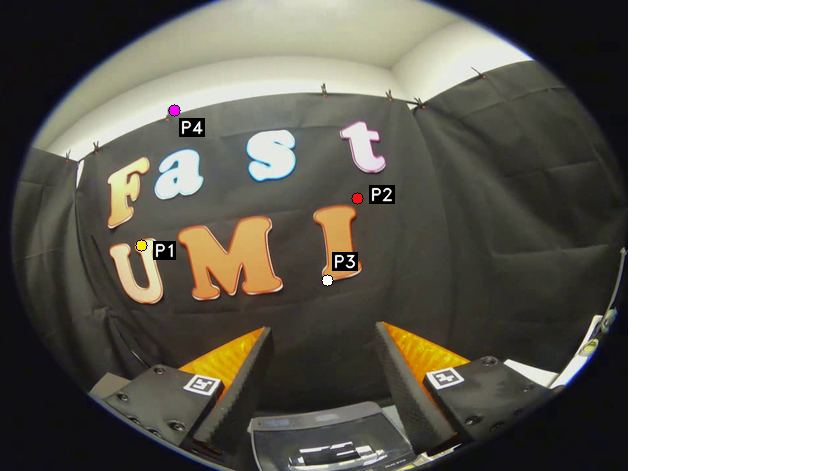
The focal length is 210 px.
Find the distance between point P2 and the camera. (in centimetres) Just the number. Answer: 86.0
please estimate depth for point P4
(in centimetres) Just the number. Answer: 75.4
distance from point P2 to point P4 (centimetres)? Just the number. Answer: 111.1
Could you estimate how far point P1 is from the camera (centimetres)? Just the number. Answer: 71.6
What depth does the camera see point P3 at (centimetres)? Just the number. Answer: 82.0
